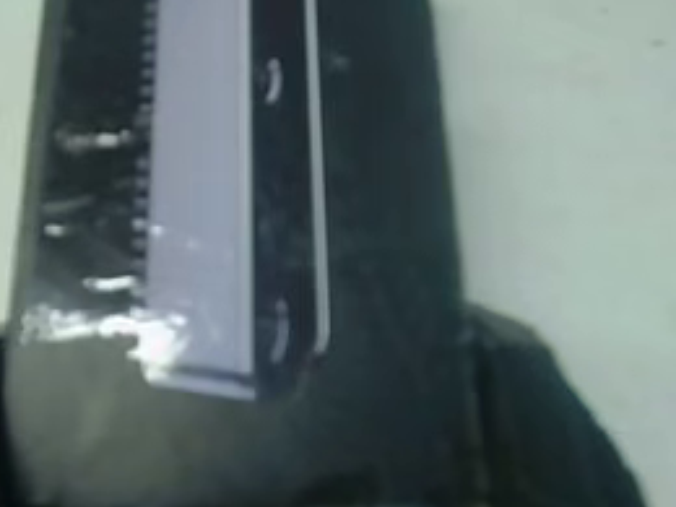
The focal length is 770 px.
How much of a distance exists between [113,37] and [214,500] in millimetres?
68

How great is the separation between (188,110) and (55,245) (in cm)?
2.6

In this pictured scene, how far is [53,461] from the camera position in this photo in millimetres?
81

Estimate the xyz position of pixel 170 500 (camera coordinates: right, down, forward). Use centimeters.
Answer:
(-1.8, 2.7, 7.9)

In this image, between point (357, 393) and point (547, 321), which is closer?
point (357, 393)

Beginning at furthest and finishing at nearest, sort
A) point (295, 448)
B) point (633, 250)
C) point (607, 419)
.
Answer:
point (633, 250), point (607, 419), point (295, 448)

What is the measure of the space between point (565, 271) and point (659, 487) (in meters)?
0.04

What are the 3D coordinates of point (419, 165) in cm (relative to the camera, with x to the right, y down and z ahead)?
(1.0, -1.1, 10.4)

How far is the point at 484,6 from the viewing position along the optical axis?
0.650 ft

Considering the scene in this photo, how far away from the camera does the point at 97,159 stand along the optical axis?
0.333 feet

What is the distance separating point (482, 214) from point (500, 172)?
0.040ft

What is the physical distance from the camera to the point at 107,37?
4.40 inches

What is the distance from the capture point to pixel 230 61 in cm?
11.0

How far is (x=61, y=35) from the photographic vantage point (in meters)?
0.11

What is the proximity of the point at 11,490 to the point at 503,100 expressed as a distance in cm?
13.6

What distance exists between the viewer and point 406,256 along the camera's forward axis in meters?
0.10

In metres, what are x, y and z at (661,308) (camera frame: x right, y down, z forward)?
(0.059, 0.011, 0.151)

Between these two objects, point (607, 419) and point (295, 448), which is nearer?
point (295, 448)

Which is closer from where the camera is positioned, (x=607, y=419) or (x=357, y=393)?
(x=357, y=393)

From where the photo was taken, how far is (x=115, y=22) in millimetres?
113

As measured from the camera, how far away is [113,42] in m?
0.11

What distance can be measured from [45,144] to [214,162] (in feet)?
0.08

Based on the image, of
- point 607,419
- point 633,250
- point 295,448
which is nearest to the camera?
point 295,448
